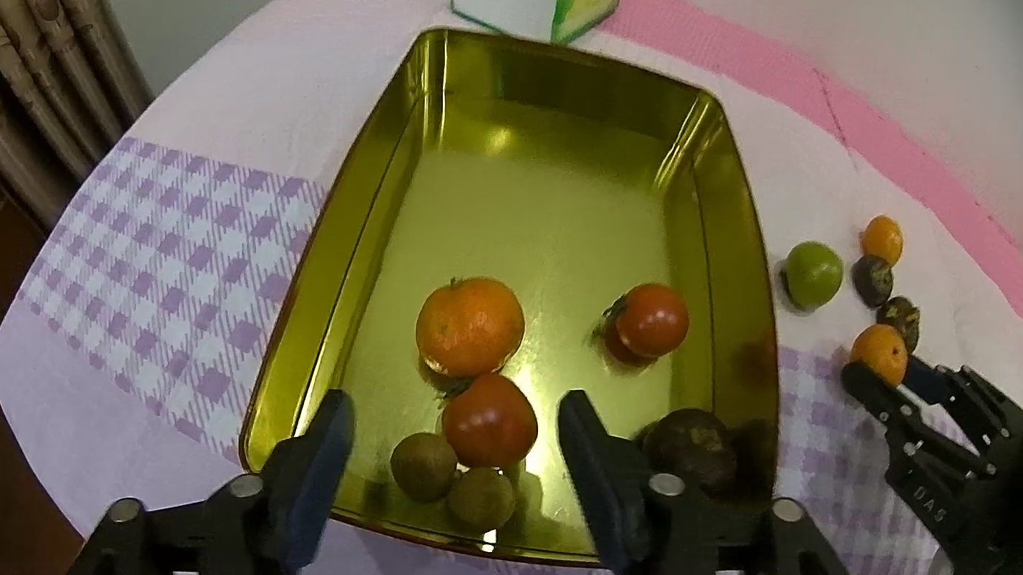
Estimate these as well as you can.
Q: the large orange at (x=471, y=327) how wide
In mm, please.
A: 40mm
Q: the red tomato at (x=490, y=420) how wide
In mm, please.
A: 31mm
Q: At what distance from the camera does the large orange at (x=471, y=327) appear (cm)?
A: 15cm
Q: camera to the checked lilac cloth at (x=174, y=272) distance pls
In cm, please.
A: 19cm
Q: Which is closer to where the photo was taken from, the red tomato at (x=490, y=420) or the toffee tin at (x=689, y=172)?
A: The red tomato
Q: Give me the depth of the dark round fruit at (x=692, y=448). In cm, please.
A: 14cm
